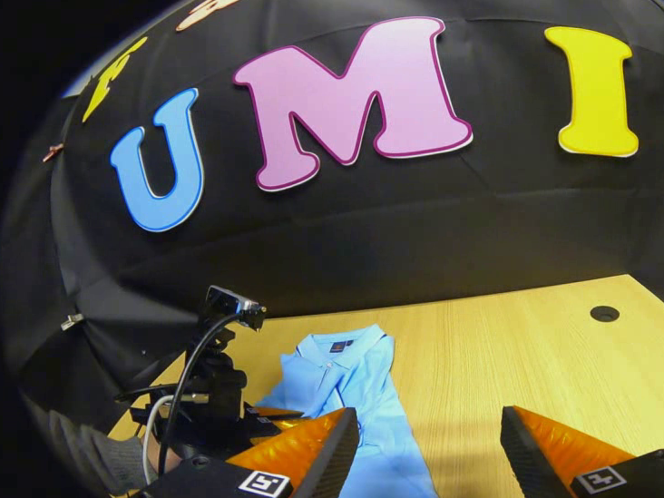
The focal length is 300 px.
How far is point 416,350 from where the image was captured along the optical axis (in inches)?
15.63

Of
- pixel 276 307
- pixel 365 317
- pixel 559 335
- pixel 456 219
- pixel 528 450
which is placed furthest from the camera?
pixel 276 307

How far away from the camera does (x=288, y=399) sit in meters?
0.362

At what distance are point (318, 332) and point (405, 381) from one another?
260 millimetres

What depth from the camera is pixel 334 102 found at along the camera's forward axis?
0.409m

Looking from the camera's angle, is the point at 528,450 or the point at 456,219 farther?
the point at 456,219

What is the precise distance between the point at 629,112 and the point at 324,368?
746 mm

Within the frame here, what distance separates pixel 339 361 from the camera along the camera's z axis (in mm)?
458

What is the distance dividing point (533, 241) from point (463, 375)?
299 millimetres

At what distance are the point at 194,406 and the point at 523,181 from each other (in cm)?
55.0

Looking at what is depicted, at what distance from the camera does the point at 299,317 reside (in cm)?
66.8

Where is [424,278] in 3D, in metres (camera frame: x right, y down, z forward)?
(0.173, 0.063, 0.524)

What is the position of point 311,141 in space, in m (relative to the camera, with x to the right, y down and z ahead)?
(-0.044, -0.196, 0.446)

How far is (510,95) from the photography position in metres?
0.329

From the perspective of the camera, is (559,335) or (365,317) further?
(365,317)

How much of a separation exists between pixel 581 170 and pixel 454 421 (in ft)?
1.550

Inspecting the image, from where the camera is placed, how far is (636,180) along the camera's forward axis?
11.48 inches

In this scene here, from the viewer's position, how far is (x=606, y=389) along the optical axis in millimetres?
172

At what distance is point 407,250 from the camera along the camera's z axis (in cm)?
50.2

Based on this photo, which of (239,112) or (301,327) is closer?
(239,112)

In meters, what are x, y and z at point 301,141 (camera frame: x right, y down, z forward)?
(-0.060, -0.198, 0.450)

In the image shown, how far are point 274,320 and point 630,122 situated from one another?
2.937 ft

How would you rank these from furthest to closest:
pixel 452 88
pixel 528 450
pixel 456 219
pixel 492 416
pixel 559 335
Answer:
pixel 456 219, pixel 452 88, pixel 559 335, pixel 492 416, pixel 528 450
